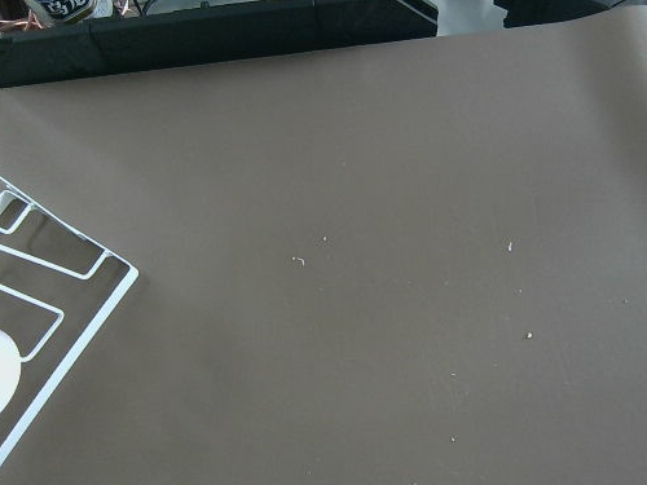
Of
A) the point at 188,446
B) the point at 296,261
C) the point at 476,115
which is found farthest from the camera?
the point at 476,115

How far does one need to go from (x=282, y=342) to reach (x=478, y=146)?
22.6 centimetres

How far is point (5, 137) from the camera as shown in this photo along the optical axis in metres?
0.53

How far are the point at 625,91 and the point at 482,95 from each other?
0.12 m

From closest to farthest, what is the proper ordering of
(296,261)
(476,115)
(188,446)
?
1. (188,446)
2. (296,261)
3. (476,115)

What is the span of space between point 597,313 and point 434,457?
0.17m

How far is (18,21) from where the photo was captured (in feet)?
2.07

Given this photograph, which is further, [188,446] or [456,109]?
[456,109]

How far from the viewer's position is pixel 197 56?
539 millimetres

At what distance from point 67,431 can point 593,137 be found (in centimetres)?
47.0

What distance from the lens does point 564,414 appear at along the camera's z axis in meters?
0.42

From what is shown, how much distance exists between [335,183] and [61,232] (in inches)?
8.79

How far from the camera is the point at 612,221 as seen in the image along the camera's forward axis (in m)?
0.47

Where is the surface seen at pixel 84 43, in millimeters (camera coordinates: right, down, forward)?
(-197, -164, 513)

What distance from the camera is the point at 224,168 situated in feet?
1.66

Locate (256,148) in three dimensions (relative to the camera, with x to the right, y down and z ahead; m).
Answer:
(-0.055, -0.079, 0.510)

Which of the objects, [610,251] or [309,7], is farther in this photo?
[309,7]

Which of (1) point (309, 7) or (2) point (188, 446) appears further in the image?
(1) point (309, 7)

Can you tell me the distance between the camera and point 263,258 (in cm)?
47.7

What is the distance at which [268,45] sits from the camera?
0.54 m

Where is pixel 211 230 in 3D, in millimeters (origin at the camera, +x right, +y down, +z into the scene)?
(-89, -9, 488)

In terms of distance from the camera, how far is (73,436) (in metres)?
0.44
